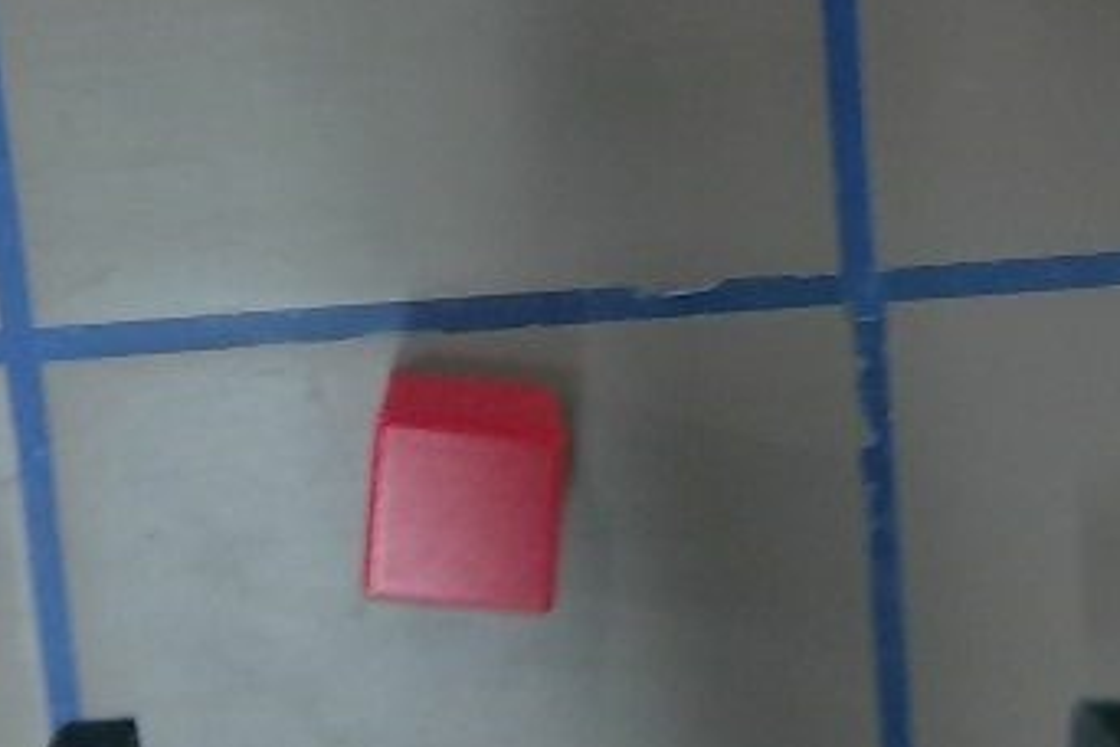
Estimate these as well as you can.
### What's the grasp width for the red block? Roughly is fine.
approx. 2in

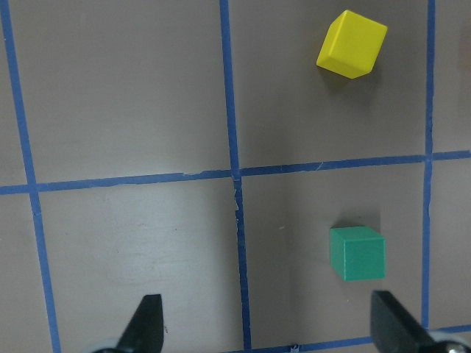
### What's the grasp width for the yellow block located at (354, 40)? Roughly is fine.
approx. 2in

